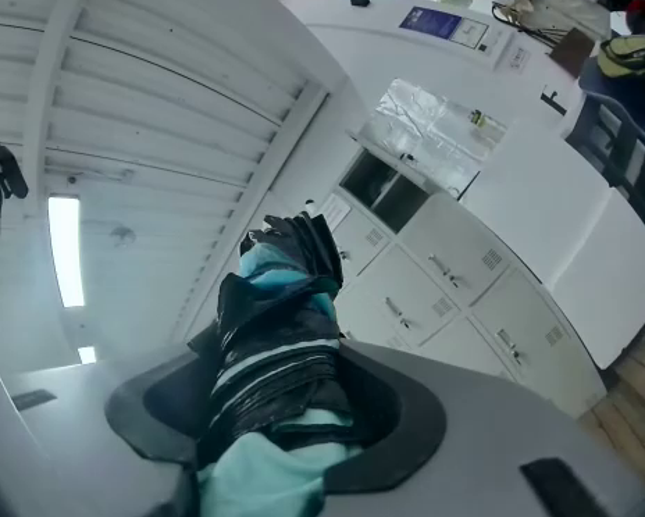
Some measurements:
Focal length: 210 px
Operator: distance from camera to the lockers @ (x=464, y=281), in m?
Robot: 0.863
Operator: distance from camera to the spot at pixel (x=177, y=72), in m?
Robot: 0.856
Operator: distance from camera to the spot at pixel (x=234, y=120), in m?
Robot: 1.424
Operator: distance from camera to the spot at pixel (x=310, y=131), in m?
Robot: 1.753
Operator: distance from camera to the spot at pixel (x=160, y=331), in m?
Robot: 2.894
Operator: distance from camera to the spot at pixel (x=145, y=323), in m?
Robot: 2.466
